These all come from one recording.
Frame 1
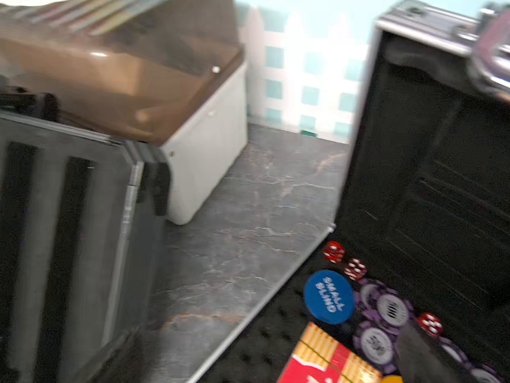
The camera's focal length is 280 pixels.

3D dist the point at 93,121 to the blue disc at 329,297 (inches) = 10.7
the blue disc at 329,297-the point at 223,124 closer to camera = blue disc at 329,297
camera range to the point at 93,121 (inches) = 10.4
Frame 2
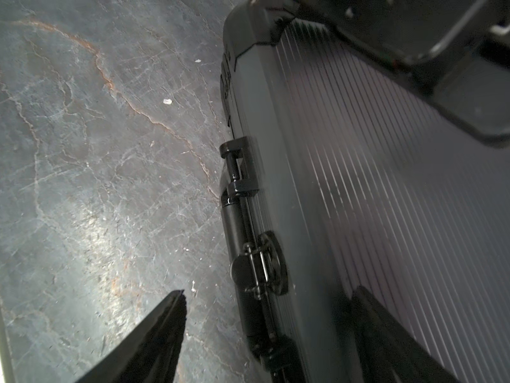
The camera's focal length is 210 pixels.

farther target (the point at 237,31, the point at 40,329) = point at 40,329
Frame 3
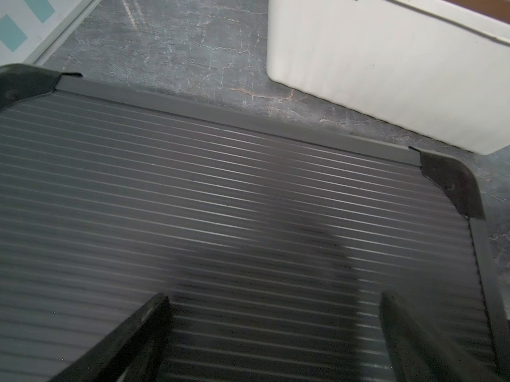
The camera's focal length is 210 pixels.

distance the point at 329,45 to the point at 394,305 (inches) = 8.2
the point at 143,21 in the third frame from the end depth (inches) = 8.7
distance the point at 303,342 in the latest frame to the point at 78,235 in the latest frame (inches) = 4.7
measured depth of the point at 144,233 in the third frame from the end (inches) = 8.0
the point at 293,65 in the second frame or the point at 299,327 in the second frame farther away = point at 293,65 in the second frame
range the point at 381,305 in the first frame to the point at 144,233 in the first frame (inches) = 8.7
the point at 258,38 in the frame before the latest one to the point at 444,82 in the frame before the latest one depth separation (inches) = 2.6
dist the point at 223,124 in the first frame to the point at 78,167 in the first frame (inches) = 7.3
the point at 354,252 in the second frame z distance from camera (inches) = 4.2
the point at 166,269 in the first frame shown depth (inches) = 13.1
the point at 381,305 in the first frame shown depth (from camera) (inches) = 10.4
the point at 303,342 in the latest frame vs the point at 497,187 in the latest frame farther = point at 497,187 in the latest frame
